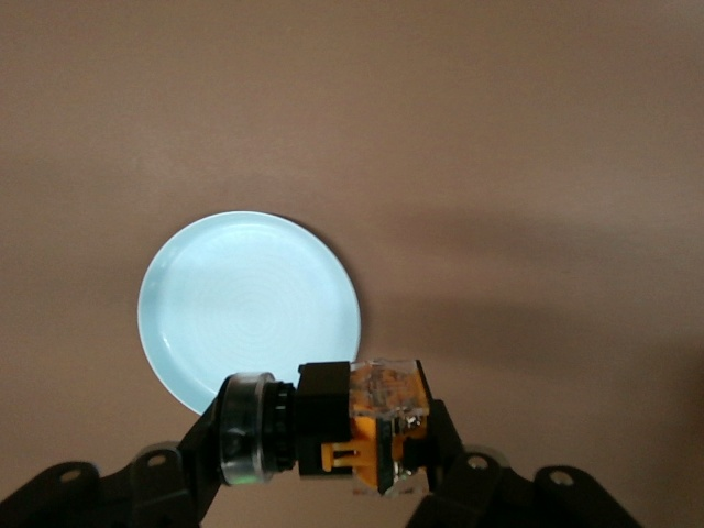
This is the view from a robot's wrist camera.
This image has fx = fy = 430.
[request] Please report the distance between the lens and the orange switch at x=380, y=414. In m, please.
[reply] 0.123 m
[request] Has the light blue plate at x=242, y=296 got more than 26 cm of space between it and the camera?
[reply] Yes
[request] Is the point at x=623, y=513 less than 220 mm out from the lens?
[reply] Yes
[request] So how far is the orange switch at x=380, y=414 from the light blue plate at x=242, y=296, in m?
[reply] 0.254 m
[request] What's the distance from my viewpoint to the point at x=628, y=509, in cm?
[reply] 37.6 cm
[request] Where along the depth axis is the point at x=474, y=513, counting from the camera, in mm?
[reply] 85 mm
